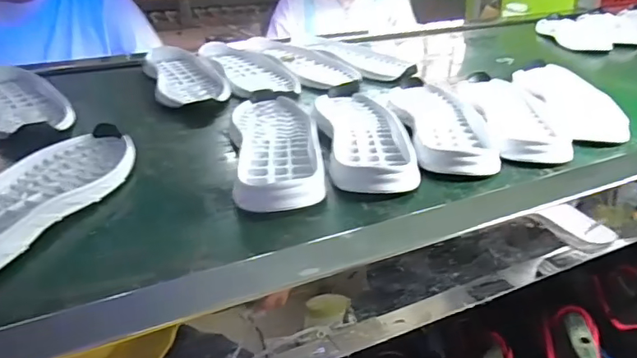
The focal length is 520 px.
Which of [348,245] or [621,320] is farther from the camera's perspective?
[621,320]

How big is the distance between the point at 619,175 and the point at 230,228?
376 millimetres

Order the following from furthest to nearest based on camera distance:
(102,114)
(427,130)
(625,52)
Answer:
(625,52) → (102,114) → (427,130)

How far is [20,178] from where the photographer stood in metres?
0.49

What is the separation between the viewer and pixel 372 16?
151.5cm

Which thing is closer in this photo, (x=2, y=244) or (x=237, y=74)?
(x=2, y=244)

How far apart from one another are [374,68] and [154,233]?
0.52 meters

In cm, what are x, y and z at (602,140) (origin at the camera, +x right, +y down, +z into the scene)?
(32.1, -4.3, 57.8)

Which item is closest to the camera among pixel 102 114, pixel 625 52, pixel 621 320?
pixel 102 114

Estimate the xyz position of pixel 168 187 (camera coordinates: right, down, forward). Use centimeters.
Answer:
(-14.2, 0.8, 49.2)

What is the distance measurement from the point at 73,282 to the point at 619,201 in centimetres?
105.2

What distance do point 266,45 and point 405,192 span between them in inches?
21.22

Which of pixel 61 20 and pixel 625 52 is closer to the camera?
pixel 625 52

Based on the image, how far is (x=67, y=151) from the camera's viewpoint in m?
0.54

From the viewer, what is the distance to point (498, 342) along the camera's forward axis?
655 mm

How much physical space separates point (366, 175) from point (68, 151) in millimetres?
313

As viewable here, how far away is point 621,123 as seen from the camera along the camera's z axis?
1.943 ft

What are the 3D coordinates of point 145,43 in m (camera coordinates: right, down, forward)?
(-0.437, -0.341, 1.309)

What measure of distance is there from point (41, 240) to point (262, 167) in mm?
199

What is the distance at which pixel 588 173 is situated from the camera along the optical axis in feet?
1.67

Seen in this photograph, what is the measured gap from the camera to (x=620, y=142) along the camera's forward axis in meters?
0.58

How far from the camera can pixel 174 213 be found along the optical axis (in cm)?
45.7

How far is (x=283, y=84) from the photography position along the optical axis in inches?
30.25
